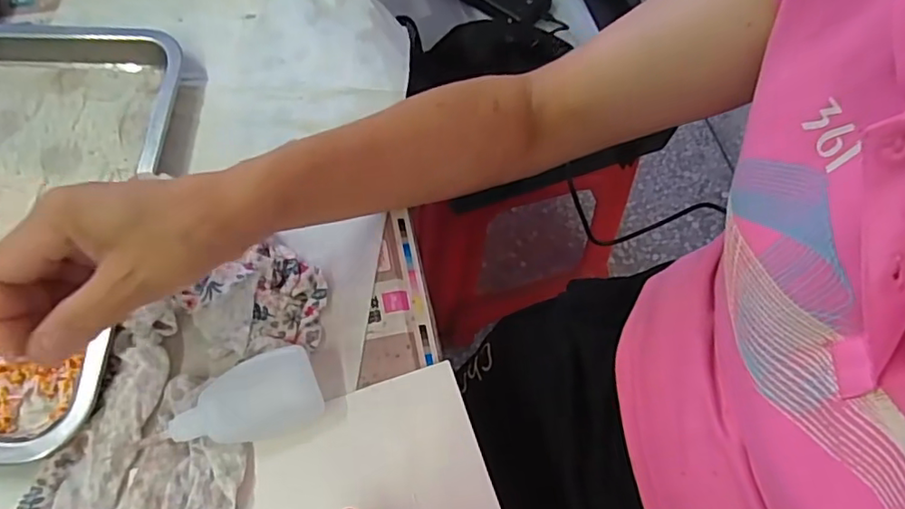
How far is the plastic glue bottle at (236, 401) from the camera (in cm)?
33.0
